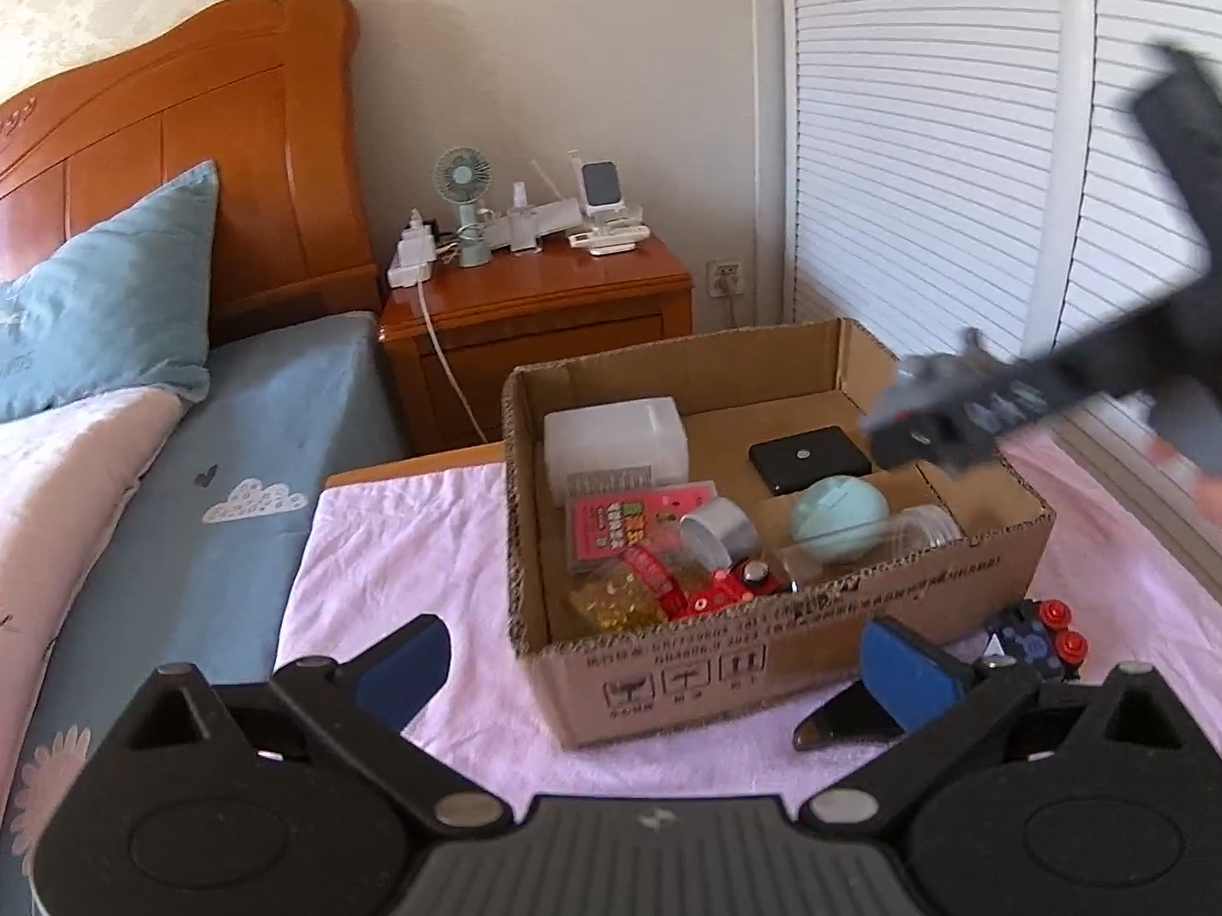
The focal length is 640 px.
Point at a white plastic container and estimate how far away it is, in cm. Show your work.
Position in the image: (622, 446)
Edge pixels: (546, 461), (684, 434)
Size in the image = √((684 − 546)² + (461 − 434)²) = 141 px
True size ≈ 8.1 cm
Depth = focal length × true size ÷ size in the image = 640 × 8.1 ÷ 141 = 36.8 cm
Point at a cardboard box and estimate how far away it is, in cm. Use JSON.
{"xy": [741, 387], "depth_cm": 46.5}
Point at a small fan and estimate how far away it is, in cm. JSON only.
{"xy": [460, 170], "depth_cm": 94.6}
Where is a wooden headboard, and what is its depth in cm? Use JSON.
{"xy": [246, 86], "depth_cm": 76.6}
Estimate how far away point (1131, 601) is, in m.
0.298
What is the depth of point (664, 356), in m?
0.438
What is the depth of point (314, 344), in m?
0.865
